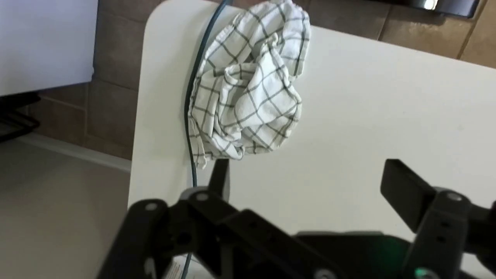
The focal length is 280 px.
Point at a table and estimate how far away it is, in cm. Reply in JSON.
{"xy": [387, 116], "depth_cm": 50.4}
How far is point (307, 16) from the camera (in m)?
0.484
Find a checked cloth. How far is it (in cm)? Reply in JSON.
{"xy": [252, 93], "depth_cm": 46.6}
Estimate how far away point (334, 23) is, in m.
1.242
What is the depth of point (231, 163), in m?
0.584
